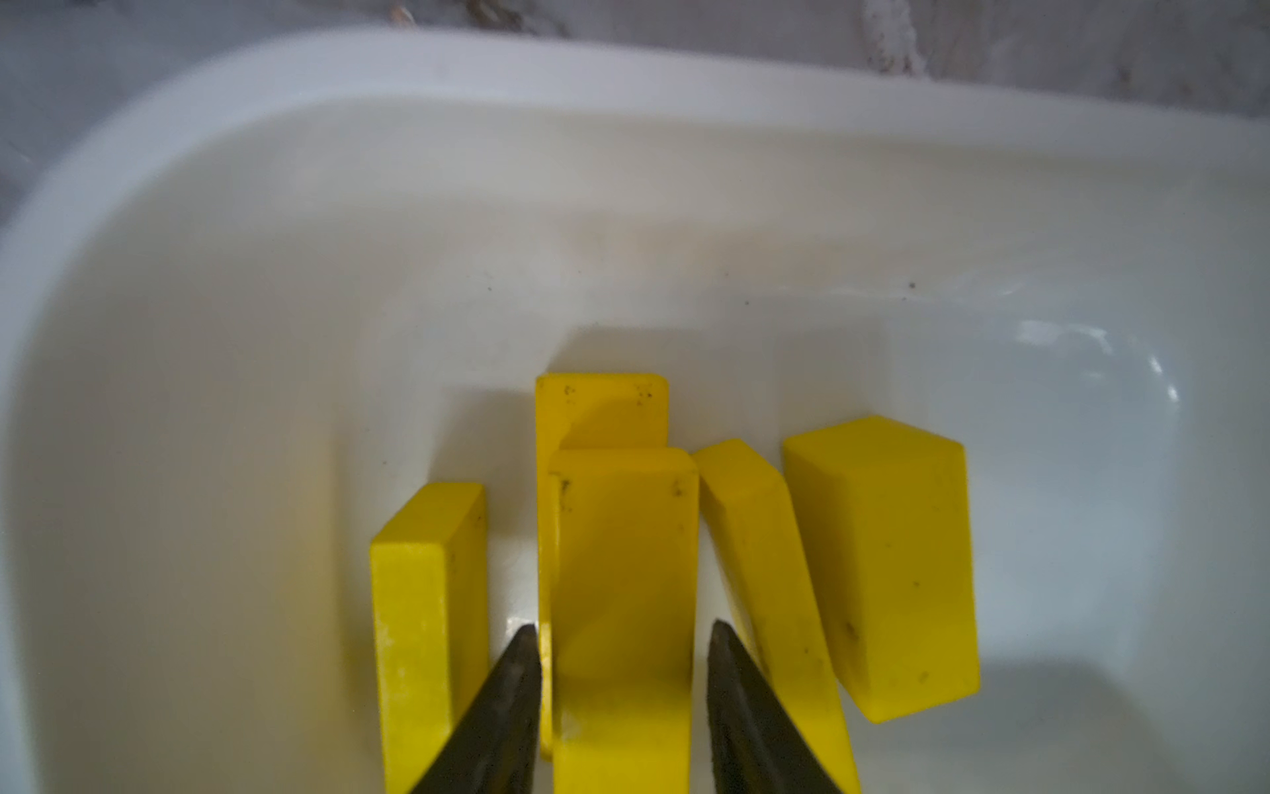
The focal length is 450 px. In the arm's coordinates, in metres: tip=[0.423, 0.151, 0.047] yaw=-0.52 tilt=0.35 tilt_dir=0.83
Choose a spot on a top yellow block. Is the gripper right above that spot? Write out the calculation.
Top yellow block: pixel (622, 550)
Where the gripper would land: (628, 648)
Error right in the image ≈ -0.002 m
Error up in the image ≈ 0.023 m
Image right, in the arm's axes = (cos(yaw), sin(yaw)) = (cos(-0.52), sin(-0.52)) = (0.868, -0.497)
Image up, in the arm's axes = (-sin(yaw), cos(yaw)) = (0.497, 0.868)
Move = error right * image right + error up * image up = -0.002 * (0.868, -0.497) + 0.023 * (0.497, 0.868) = (0.010, 0.021) m
New position = tip + move = (0.423, 0.151) + (0.010, 0.021) = (0.433, 0.172) m
Length of the move = sqrt(0.010^2 + 0.021^2) = 0.023 m
Lined up (within 0.02 m)? 0.023 >= 0.02, so no
